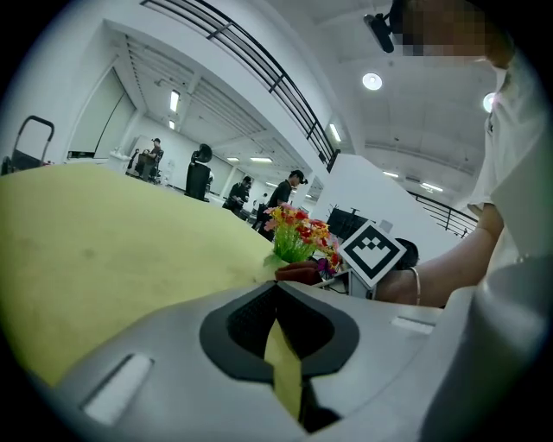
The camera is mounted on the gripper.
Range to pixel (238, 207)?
302.4 cm.

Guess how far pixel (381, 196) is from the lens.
301.3 cm.

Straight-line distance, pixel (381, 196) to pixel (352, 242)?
405.8 cm.

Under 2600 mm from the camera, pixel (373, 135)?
No.

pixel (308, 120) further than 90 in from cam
Yes.

